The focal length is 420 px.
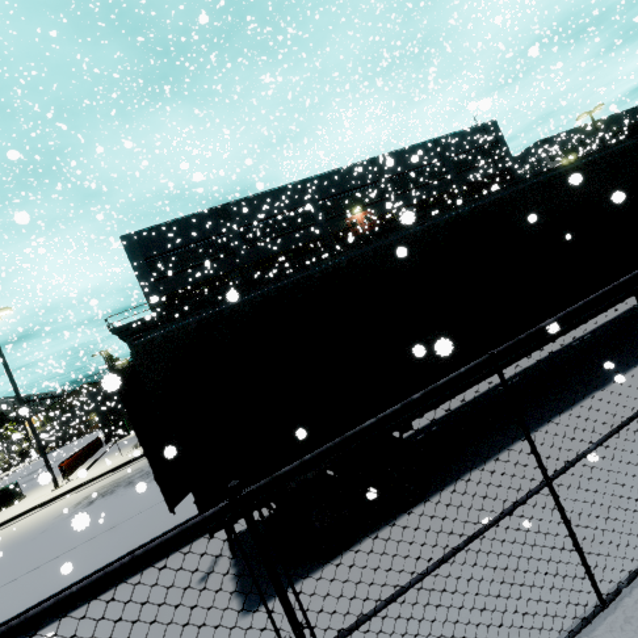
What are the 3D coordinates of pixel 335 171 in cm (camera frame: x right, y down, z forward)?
(151, -1423, 3967)

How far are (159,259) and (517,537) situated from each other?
33779 mm

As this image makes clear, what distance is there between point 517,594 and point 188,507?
7.73 m

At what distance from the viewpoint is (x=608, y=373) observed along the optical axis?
26.7 ft

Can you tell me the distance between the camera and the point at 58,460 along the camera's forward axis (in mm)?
48444

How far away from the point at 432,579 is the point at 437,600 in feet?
1.96

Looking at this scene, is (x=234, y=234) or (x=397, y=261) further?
(x=234, y=234)

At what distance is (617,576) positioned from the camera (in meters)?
3.45

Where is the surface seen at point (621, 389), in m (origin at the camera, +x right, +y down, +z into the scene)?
(5.17, 1.17, 7.29)

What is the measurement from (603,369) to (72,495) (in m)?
21.8

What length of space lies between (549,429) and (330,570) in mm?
4130

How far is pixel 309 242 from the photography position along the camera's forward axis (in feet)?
125

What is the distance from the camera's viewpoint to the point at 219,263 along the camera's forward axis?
3522cm

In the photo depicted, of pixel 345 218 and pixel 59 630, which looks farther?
pixel 345 218

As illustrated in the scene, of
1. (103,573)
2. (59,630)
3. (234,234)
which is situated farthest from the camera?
(234,234)

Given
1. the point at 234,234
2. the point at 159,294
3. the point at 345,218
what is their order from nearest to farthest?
the point at 159,294
the point at 234,234
the point at 345,218

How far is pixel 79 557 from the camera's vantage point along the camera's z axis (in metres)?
9.41

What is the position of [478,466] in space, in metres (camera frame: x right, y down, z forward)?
(2.54, 2.33, 6.81)

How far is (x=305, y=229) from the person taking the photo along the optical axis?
38.0 metres

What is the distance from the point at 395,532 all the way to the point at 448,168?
43.7 metres

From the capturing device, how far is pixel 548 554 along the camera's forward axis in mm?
3972

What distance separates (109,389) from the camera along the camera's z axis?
297 cm
